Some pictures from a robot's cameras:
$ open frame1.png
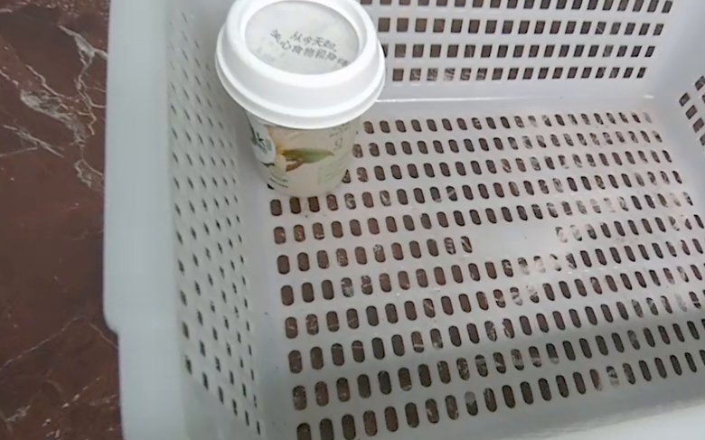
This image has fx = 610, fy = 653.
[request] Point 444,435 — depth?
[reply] 264 mm
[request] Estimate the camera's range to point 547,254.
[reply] 321 mm
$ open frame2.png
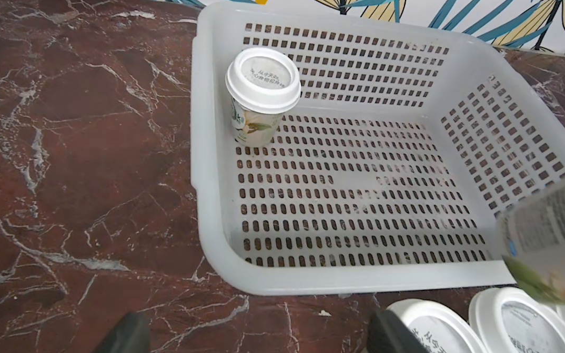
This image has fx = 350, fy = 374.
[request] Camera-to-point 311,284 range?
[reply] 206 mm
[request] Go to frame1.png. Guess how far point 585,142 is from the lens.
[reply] 369 mm
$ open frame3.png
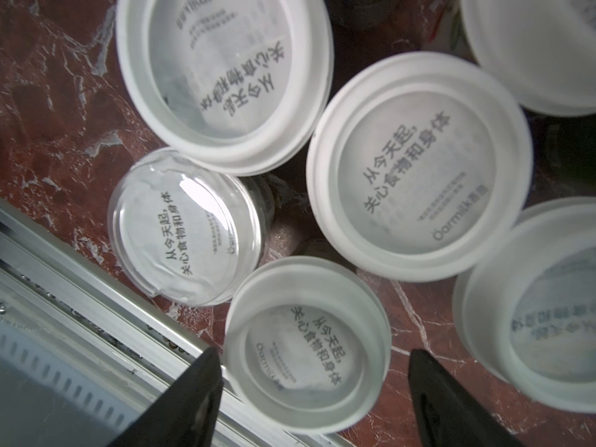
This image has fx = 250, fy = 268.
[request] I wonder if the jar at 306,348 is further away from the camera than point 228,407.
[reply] No
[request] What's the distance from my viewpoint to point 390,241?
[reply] 91 mm
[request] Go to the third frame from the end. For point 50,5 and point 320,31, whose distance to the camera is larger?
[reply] Point 50,5
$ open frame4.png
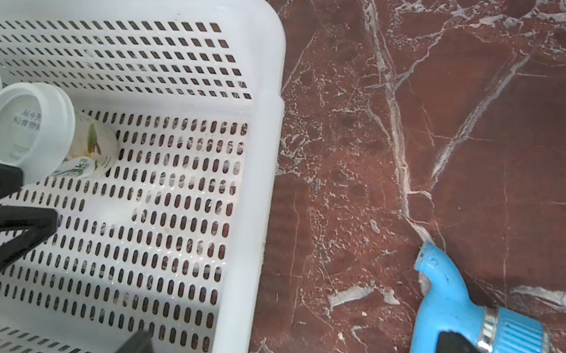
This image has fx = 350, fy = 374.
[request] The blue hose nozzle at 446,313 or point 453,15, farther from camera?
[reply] Point 453,15
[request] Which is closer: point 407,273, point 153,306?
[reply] Point 407,273
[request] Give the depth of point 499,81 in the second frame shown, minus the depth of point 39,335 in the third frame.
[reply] 174 mm
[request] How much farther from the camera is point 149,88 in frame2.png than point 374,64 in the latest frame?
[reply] 98 mm
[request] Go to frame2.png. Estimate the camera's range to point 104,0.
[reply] 446 mm
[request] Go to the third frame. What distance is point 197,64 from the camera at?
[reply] 91 mm
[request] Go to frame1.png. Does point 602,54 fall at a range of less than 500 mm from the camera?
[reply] Yes
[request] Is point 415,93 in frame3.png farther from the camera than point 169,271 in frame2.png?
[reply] No
